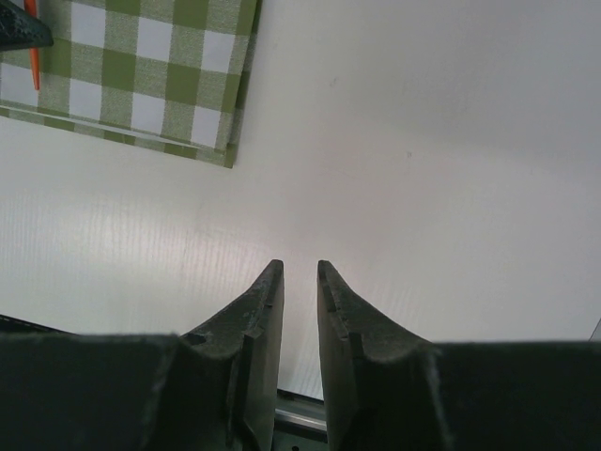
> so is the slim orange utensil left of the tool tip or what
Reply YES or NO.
YES.
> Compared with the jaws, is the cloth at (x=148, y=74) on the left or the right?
Left.
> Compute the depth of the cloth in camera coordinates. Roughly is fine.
About 0.26 m.
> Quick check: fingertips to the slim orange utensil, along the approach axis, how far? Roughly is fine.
About 0.17 m.
